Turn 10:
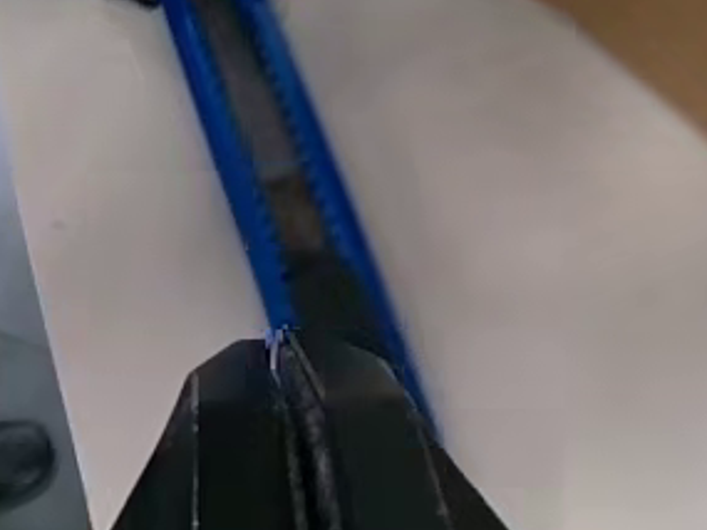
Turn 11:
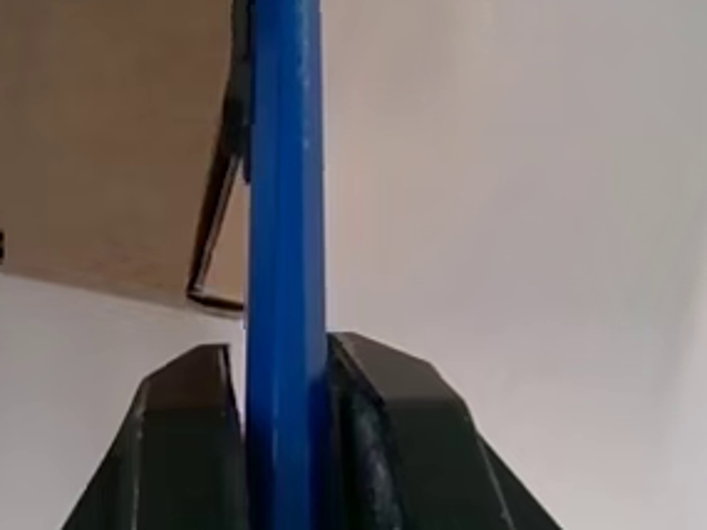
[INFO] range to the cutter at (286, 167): 0.086 meters
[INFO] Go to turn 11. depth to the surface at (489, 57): 0.194 meters
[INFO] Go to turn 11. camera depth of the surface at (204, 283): 0.133 meters
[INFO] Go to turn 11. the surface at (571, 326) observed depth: 0.192 meters
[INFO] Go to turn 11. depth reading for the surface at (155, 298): 0.137 meters
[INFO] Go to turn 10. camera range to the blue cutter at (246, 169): 0.139 meters
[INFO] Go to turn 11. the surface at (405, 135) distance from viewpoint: 0.195 meters
